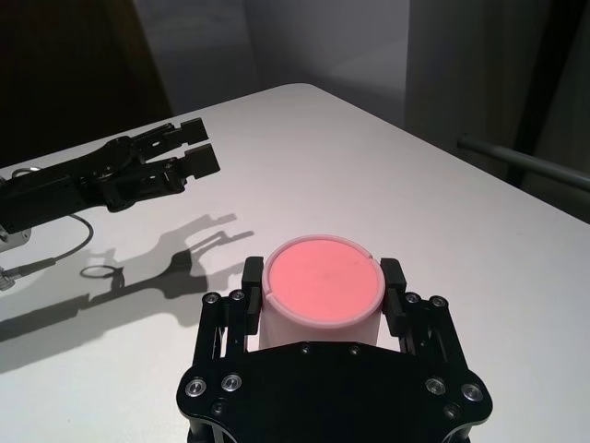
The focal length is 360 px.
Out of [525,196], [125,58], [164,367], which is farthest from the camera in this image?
[125,58]

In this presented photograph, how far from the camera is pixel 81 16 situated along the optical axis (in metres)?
0.768

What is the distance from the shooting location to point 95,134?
906mm

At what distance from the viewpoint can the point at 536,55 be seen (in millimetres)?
720

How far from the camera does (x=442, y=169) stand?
1.330 feet

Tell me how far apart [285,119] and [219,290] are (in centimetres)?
34.9

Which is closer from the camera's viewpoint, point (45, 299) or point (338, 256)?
point (338, 256)

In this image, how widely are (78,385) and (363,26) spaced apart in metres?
0.578

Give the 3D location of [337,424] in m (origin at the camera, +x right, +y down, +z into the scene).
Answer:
(0.011, 0.051, 0.094)

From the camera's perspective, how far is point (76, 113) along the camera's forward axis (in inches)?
33.77

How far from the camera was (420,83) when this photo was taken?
1.829 feet

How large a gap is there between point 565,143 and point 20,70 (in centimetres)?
115.2

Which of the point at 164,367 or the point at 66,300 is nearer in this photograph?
the point at 164,367

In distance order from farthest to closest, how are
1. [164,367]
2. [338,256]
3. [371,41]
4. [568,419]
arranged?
[371,41] → [164,367] → [568,419] → [338,256]

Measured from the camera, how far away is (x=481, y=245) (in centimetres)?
30.8

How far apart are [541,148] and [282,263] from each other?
2.828 feet

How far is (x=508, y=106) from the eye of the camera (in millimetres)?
748

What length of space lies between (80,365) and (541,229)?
388 millimetres

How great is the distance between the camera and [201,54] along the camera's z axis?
0.922m

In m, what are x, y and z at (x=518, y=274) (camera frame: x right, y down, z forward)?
(0.172, 0.038, 0.279)

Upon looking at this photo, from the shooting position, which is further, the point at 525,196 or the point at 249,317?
the point at 525,196

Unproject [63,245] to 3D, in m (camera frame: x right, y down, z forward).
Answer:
(-0.249, 0.022, 0.383)

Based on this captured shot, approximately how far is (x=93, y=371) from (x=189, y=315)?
7.6 cm
